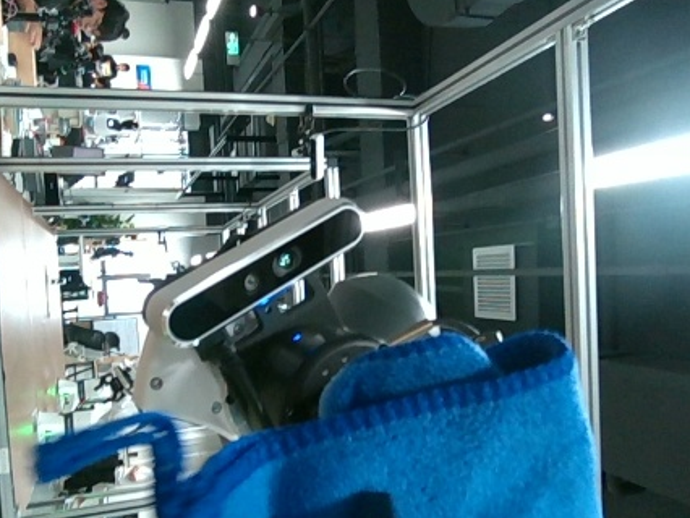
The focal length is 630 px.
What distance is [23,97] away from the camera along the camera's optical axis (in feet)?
4.86

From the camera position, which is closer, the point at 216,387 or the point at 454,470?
the point at 454,470

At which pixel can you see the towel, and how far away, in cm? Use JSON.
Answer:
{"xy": [447, 452], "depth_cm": 14.4}

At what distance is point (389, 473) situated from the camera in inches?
5.44

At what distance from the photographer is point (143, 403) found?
10.42 inches

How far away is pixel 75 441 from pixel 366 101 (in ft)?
5.69

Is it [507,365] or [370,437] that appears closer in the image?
[370,437]

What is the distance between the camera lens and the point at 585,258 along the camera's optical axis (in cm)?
123.0

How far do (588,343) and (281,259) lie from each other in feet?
3.60

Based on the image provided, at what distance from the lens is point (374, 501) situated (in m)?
0.14

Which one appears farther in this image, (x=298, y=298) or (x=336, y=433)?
(x=298, y=298)

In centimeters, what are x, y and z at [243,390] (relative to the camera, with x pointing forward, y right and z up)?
(26.4, -4.3, -5.7)

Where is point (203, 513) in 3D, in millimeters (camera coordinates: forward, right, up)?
(116, -27, -49)

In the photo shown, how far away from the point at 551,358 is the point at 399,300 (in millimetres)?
167

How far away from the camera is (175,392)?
0.27 m

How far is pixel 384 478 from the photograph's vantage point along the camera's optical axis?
0.452 ft

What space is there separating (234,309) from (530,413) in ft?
0.47

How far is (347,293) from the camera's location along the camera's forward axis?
332mm
